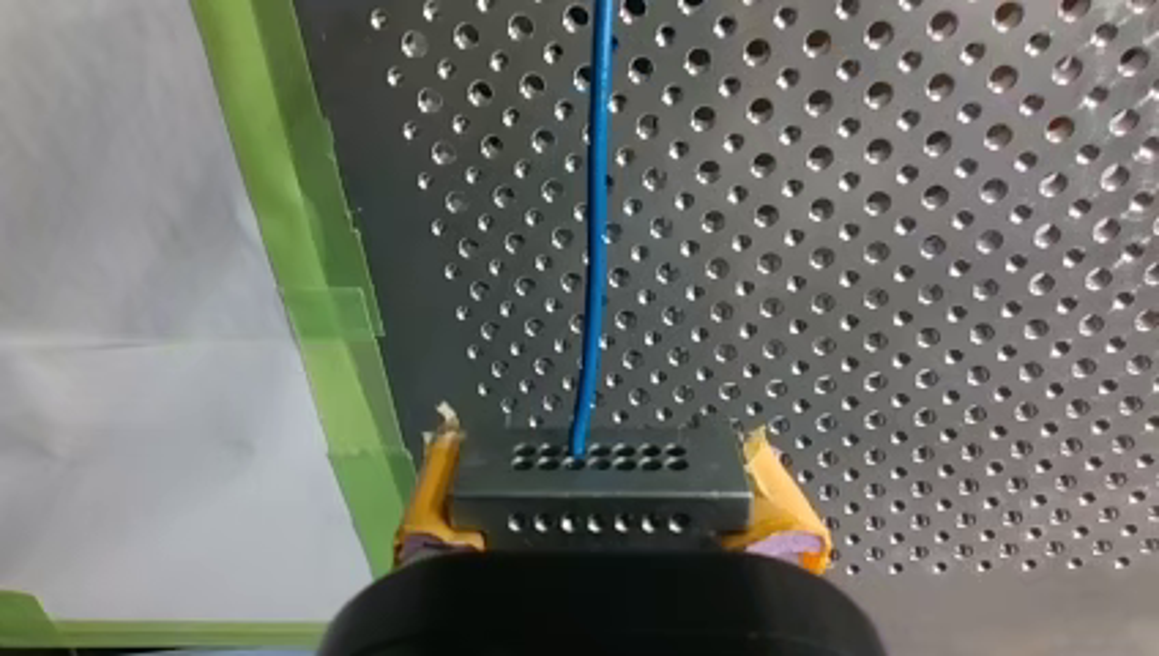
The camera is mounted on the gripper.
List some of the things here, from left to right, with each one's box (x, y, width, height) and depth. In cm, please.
white paper sheet: [0, 0, 369, 620], 43.1 cm
green tape: [194, 0, 219, 574], 32.6 cm

